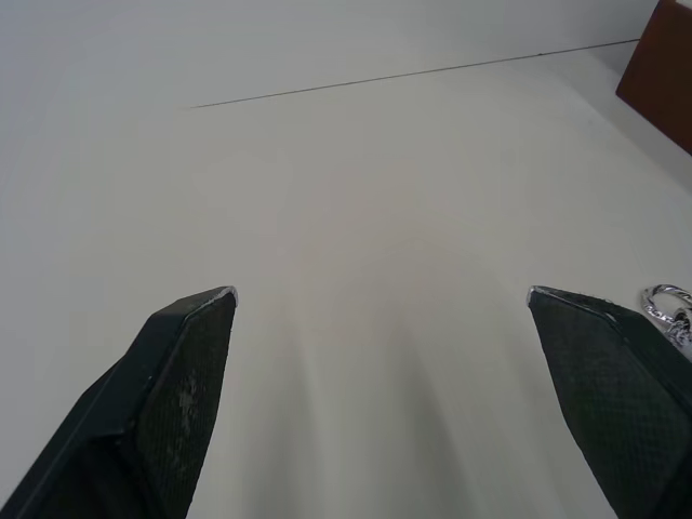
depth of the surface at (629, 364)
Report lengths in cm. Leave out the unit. 6.5
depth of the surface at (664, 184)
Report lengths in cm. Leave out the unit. 21.0
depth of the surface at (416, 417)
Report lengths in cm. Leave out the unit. 13.9
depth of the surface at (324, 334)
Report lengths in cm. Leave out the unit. 16.0
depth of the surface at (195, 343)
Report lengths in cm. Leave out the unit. 7.3
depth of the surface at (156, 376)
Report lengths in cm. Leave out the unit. 6.0
